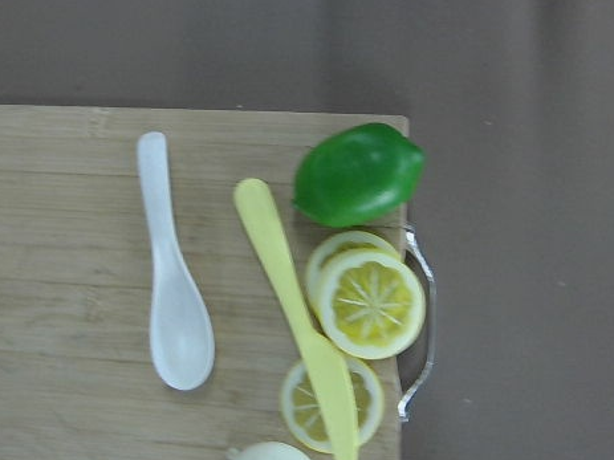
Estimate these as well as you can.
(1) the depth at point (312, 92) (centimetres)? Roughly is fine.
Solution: 37 centimetres
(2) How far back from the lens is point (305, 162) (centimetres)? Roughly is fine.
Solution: 32 centimetres
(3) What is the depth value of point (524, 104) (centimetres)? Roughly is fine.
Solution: 36 centimetres
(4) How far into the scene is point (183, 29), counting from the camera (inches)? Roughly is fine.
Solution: 15 inches
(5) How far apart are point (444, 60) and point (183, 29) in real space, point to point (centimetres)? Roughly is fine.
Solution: 16 centimetres
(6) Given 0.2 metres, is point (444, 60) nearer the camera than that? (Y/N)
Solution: N
